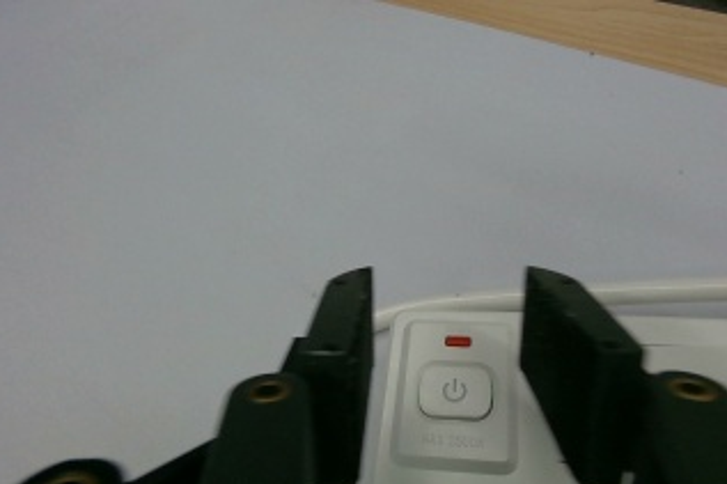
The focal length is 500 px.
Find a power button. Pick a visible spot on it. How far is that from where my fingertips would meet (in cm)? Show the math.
Where the fingertips would meet: at (444, 313), depth ≈ 11.2 cm
Power button: at (455, 384), depth ≈ 12.2 cm
Ahead = object depth - fingertip depth = 12.2 - 11.2 = 1.0 cm
Right of the fingertips ≈ 0.4 cm
Down from the fingertips ≈ 1.8 cm
Total distance = √(ahead² + right² + down²) = √(1.0² + 0.4² + 1.8²) = 2.1 cm
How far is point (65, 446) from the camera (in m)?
0.152
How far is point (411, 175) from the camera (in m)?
0.201
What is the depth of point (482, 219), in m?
0.184
